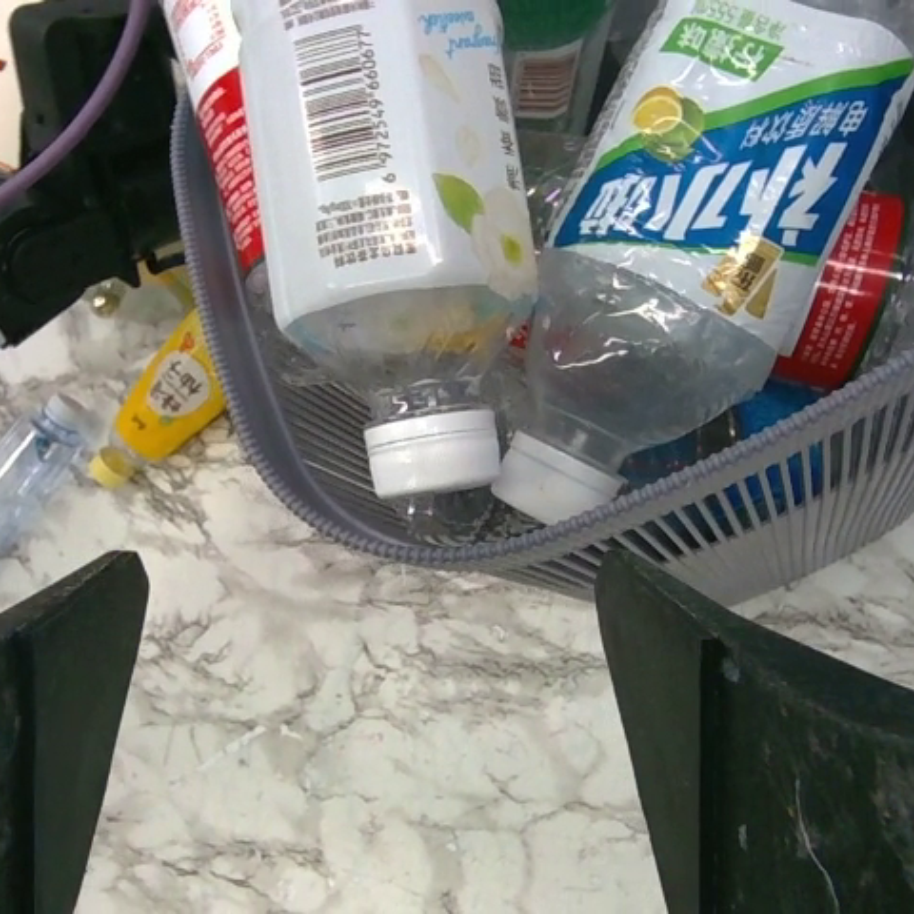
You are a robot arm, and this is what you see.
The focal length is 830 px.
Q: left or right: which way must the white label at x=753, y=113 shift to be centred horizontally in the frame? Return JSON.
A: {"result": "left"}
Q: Holding the camera still, in which sideways direction must the blue label at x=680, y=189 be moved to be centred in the image? Return JSON.
A: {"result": "left"}
Q: Moving the gripper 100mm ahead, are its fingertips left short of the blue label at x=680, y=189? Return JSON.
A: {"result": false}
